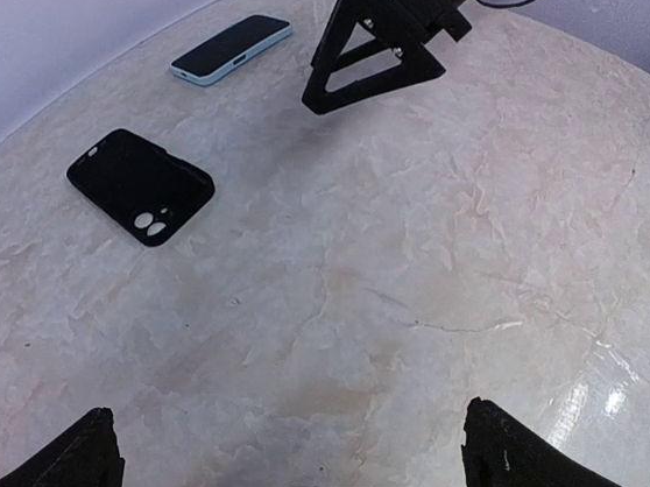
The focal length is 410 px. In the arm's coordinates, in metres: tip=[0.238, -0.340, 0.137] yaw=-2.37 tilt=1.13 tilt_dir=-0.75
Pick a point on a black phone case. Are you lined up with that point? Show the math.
Black phone case: at (127, 175)
Going straight down, the gripper lands at: (318, 471)
Error right in the picture ≈ -0.154 m
Error up in the picture ≈ 0.236 m
Picture right, in the arm's axes = (cos(yaw), sin(yaw)) = (cos(-2.37), sin(-2.37)) = (-0.717, -0.697)
Picture up, in the arm's axes = (-sin(yaw), cos(yaw)) = (0.697, -0.717)
Move = error right · picture right + error up · picture up = -0.154 · (-0.717, -0.697) + 0.236 · (0.697, -0.717) = (0.275, -0.062) m
Target = tip + move = (0.238, -0.340) + (0.275, -0.062) = (0.513, -0.402) m
Distance to move = √(0.275² + (-0.062)²) = 0.282 m
Lined up (within 0.02 m)? 0.282 ≥ 0.02, so no
